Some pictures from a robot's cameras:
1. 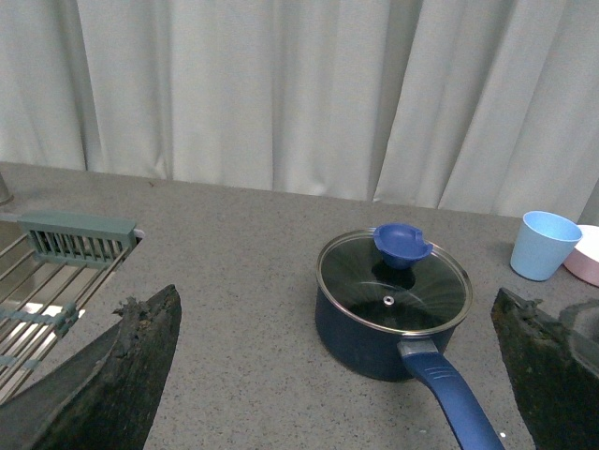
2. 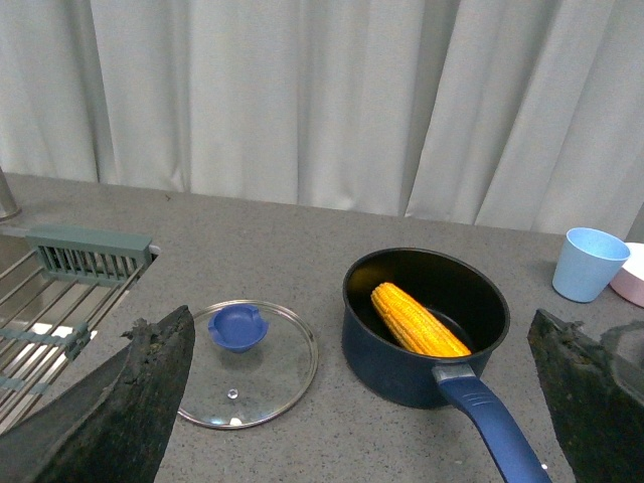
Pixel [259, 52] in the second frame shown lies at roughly 598 millimetres from the camera.
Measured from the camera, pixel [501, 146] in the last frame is 646 millimetres away.
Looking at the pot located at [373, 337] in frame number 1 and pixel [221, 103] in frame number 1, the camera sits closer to the pot located at [373, 337] in frame number 1.
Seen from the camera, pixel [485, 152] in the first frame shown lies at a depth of 633 millimetres.
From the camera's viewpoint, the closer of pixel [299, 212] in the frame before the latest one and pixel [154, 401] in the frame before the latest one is pixel [154, 401] in the frame before the latest one.
